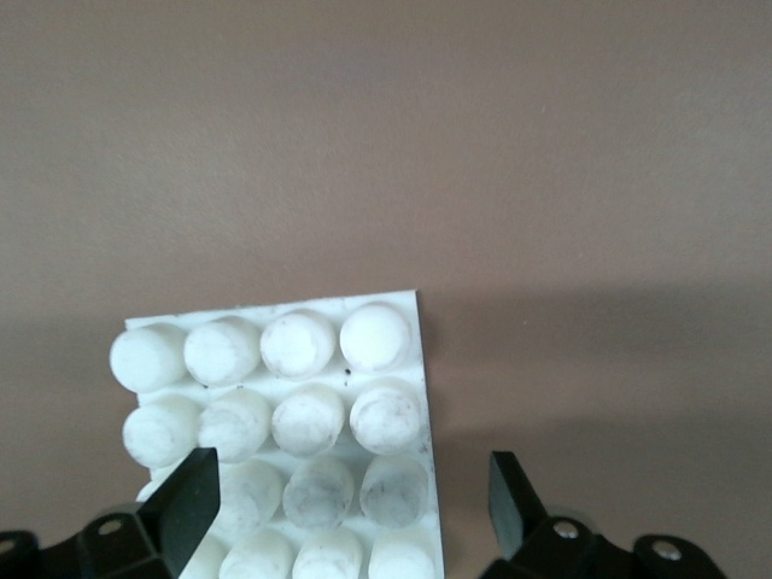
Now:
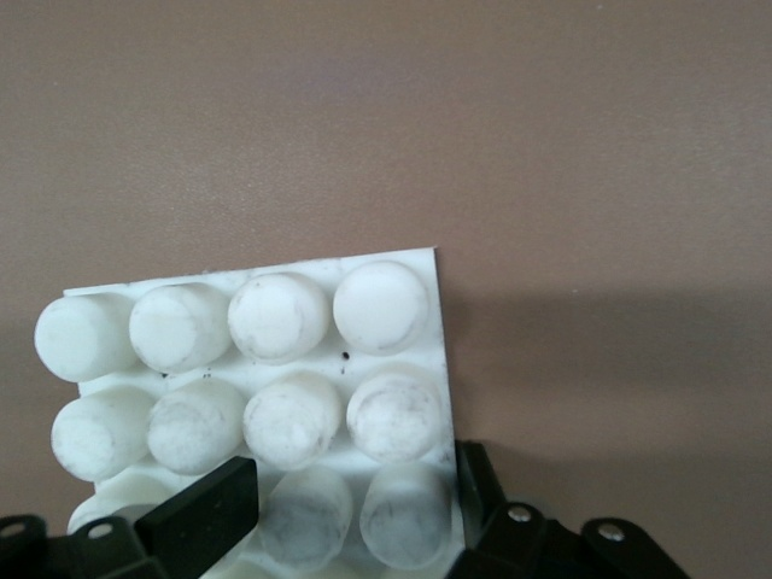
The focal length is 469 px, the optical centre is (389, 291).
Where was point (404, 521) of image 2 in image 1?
[392, 496]
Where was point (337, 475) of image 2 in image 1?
[342, 463]
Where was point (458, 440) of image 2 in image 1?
[435, 435]
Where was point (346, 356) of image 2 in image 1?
[348, 372]
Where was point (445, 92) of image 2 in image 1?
[425, 170]
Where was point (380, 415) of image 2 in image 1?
[375, 418]
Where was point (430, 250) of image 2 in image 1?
[412, 292]
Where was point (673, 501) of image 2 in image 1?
[596, 480]
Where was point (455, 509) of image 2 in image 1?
[431, 487]
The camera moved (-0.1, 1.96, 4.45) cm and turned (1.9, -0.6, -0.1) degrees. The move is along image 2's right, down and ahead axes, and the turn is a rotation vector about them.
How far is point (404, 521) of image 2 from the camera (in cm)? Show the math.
In image 1: (392, 496)
Lens distortion: small
Corrected for the turn = (392, 496) rotated by (-1.9, 0.6, 0.1) degrees = (397, 515)
Disparity in x = 397 − 404 = -7 px, too small to triangulate
Depth by eye ≈ 13.4 cm
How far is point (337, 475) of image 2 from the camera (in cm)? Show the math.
In image 1: (342, 463)
Lens distortion: small
Corrected for the turn = (342, 463) rotated by (-1.9, 0.6, 0.1) degrees = (346, 481)
Disparity in x = 346 − 337 = 9 px, too small to triangulate
Depth by eye ≈ 15.4 cm
